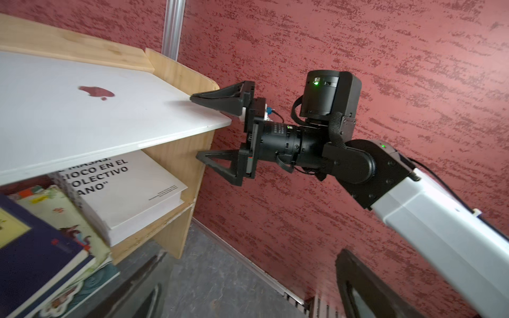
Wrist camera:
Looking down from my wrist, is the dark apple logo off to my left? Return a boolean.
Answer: True
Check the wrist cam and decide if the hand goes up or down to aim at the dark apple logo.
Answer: Up.
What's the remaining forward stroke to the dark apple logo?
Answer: About 16.9 cm.
